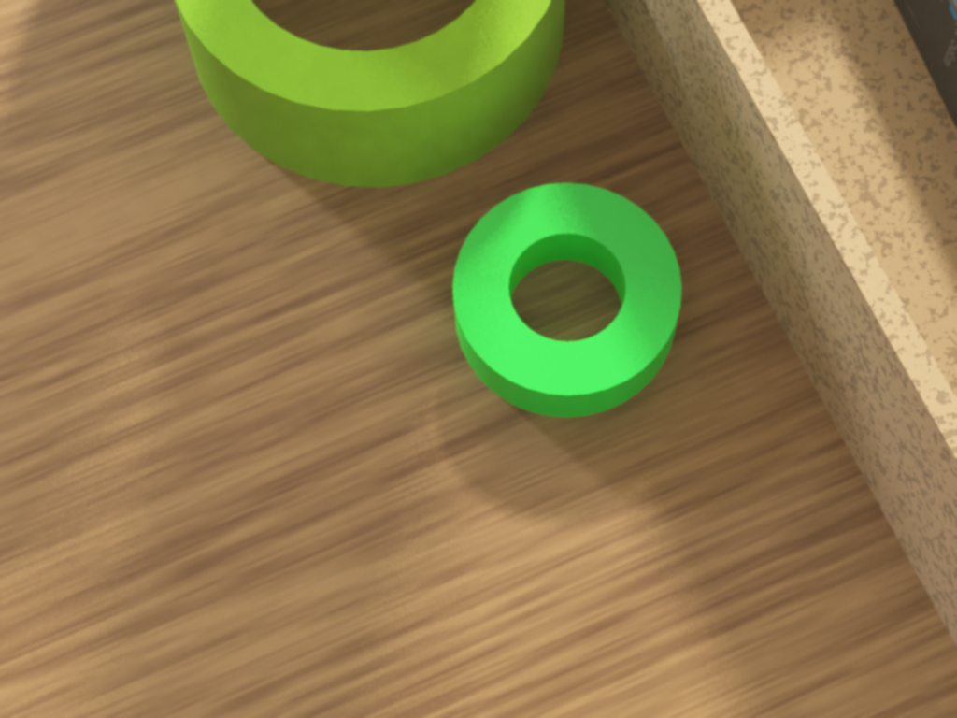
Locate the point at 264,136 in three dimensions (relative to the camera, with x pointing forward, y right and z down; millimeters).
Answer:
(572, -60, -63)

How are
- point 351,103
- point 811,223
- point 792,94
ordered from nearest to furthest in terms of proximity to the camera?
point 811,223 → point 351,103 → point 792,94

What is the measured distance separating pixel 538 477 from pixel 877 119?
0.476 ft

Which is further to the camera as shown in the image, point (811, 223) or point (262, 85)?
point (262, 85)

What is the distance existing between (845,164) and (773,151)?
77 mm

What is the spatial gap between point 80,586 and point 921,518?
223 millimetres

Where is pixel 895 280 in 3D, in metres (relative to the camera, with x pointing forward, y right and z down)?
(0.566, 0.117, -0.022)

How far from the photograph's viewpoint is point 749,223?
0.55 m

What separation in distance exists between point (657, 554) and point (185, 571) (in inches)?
5.00

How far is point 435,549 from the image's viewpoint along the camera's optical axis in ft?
1.79

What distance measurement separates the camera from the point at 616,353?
0.54m

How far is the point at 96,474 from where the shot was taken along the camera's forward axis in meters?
0.55

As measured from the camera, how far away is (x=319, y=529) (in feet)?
1.80

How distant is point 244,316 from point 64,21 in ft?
0.36

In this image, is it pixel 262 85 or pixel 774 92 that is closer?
pixel 774 92

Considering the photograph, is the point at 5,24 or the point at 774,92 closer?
the point at 774,92

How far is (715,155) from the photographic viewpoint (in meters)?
0.56

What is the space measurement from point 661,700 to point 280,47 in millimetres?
201

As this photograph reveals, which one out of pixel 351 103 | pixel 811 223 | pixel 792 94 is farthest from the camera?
pixel 792 94

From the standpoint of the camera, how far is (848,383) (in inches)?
20.83

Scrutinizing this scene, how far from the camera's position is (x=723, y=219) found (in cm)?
57.7

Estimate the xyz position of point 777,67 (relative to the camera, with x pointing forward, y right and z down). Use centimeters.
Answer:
(59.0, 8.7, -8.5)

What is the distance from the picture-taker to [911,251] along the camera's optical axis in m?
0.57
